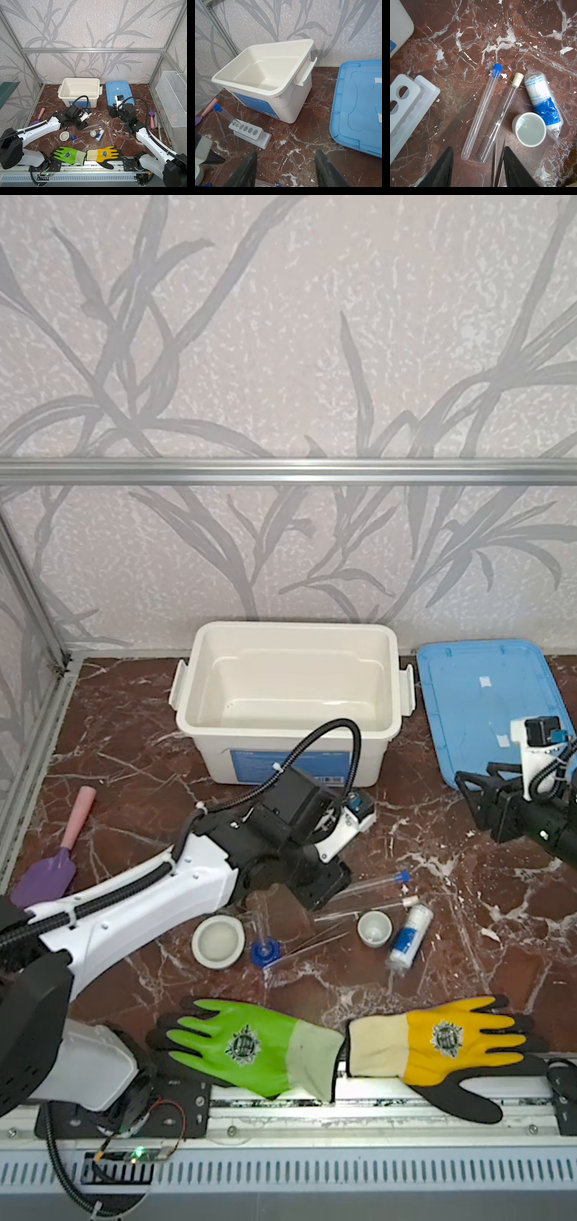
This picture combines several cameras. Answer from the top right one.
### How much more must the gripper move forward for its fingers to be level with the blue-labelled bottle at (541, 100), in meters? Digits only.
0.080

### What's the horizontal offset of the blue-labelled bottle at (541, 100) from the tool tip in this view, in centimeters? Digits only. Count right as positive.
+10.1

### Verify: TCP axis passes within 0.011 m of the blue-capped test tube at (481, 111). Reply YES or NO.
NO.

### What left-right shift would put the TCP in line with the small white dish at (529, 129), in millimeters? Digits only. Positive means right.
+82

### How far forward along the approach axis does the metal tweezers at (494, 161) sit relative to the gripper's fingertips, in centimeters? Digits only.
5.0

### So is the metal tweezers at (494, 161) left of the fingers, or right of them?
right

